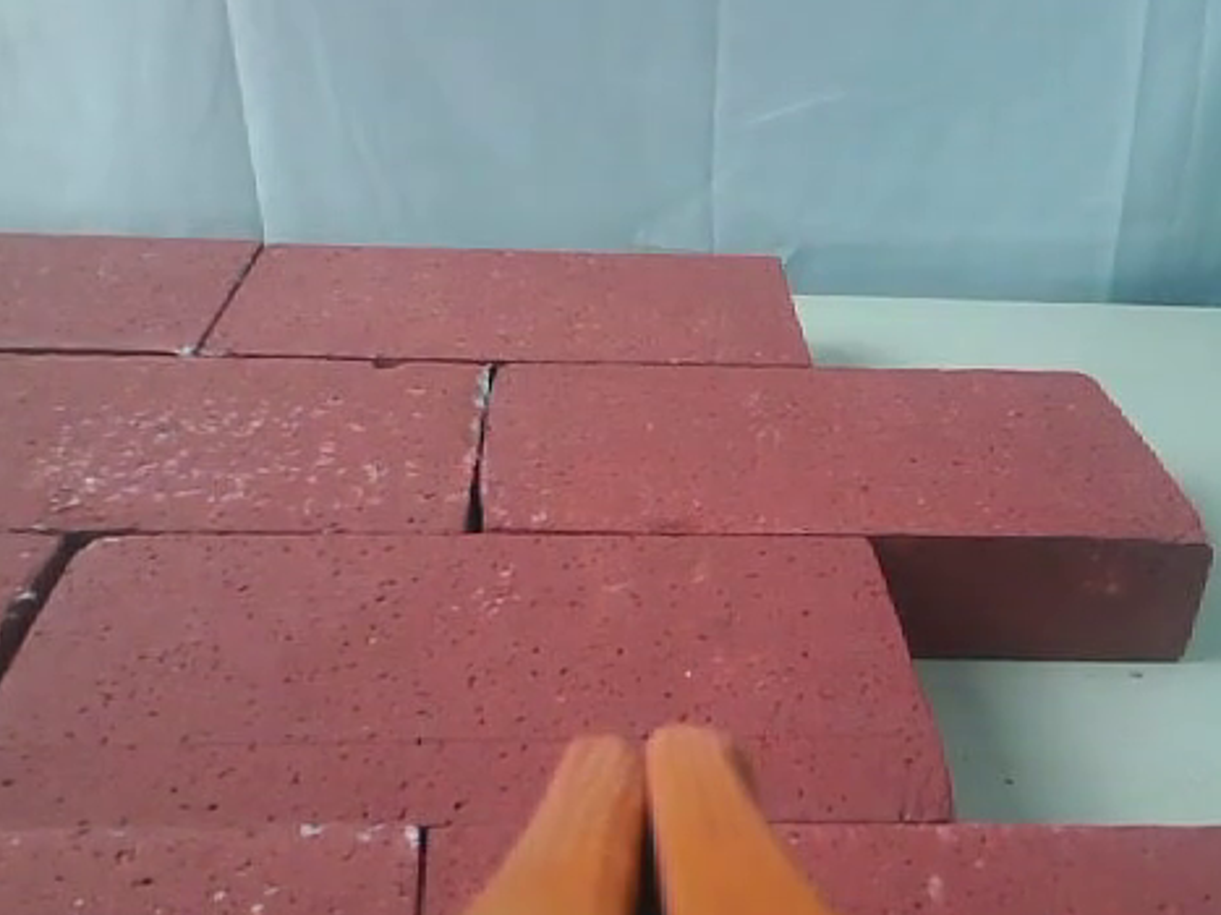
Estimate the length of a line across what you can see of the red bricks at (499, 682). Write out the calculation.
Actual span ≈ 23.6 cm
Endpoints: (3, 682), (916, 682)
Span in pixels = 916 - 3 = 913 px
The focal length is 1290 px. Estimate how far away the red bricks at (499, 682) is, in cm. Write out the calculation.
Depth = focal length * actual span / span in pixels = 1290 * 23.6 / 913 = 33.3 cm
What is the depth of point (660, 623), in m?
0.363
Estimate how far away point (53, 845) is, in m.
0.286
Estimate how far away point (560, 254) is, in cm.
59.1
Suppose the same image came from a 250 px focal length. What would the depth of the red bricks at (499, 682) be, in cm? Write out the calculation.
Depth = focal length * actual span / span in pixels = 250 * 23.6 / 913 = 6.5 cm
